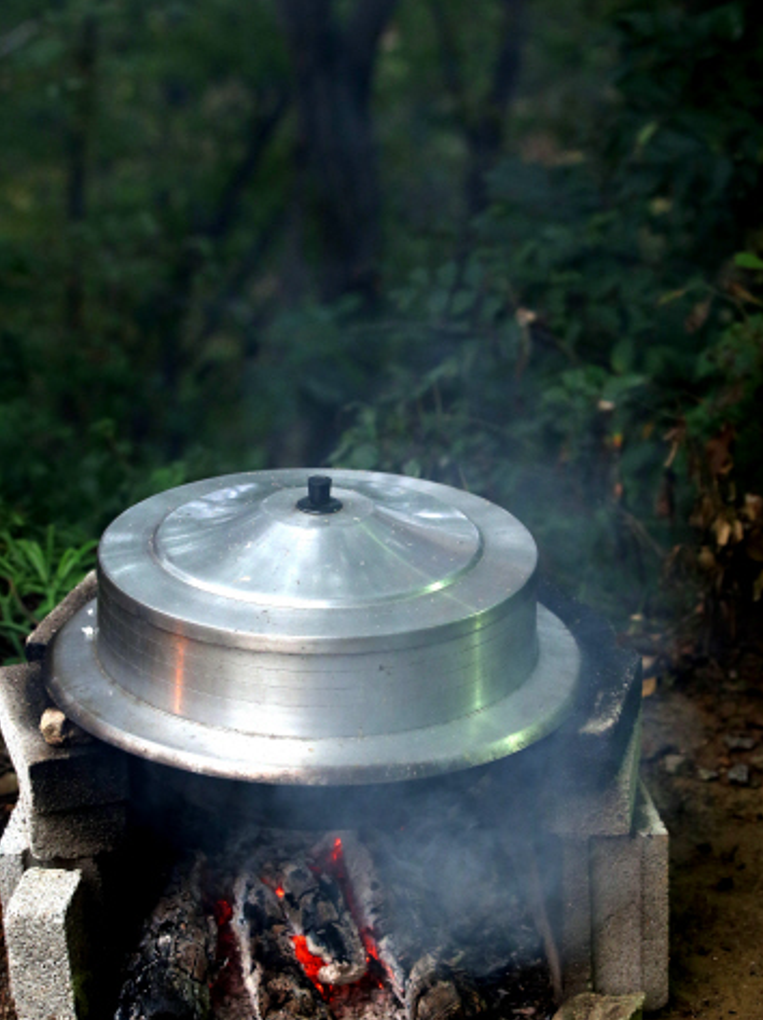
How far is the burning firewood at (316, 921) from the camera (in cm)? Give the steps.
Endpoints: (297, 858), (344, 985)
True size ≈ 42.2 cm
Size in pixels = √((344 - 297)² + (985 - 858)²) = 135 px
Focal length ≈ 1210 px
Distance from the camera = focal length × true size / size in pixels = 1210 × 42.2 / 135 = 378.2 cm
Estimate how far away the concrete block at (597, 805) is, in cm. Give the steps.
Endpoints: (641, 726), (548, 827)
True size ≈ 39.1 cm
Size in pixels = √((641 - 548)² + (827 - 726)²) = 137 px
Distance from the camera = focal length × true size / size in pixels = 1210 × 39.1 / 137 = 345.3 cm
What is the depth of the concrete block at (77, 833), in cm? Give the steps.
Endpoints: (29, 839), (125, 828)
True size ≈ 27.9 cm
Size in pixels = √((125 - 29)² + (839 - 828)²) = 97 px
Distance from the camera = focal length × true size / size in pixels = 1210 × 27.9 / 97 = 348.0 cm
